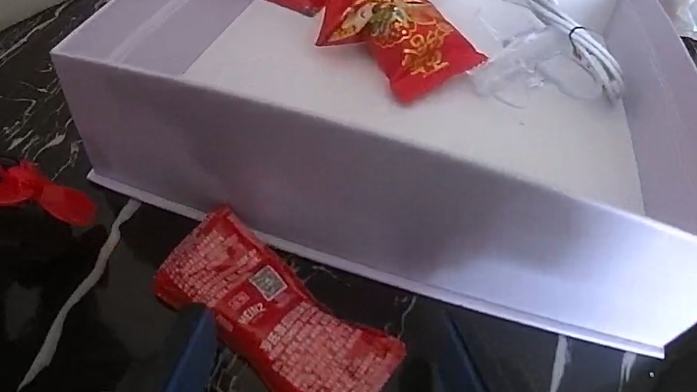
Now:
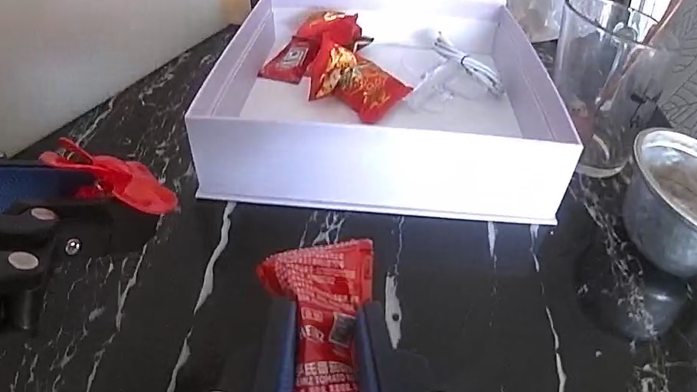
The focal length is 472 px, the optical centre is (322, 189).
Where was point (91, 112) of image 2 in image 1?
[30, 21]
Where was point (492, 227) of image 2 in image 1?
[565, 346]
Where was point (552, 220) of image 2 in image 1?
[658, 351]
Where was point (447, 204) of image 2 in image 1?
[501, 296]
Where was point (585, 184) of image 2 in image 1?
out of view
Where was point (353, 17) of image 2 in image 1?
out of view
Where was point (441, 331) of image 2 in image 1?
out of view
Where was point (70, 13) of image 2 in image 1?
out of view
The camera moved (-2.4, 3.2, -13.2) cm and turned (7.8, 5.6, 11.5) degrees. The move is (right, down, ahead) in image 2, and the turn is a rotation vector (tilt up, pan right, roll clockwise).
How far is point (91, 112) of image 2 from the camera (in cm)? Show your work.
In image 1: (30, 21)
Lens distortion: too large to triangulate
Depth by eye ~ 36.7 cm
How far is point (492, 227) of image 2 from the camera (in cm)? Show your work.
In image 1: (565, 346)
Lens distortion: too large to triangulate
Depth by eye ~ 26.8 cm
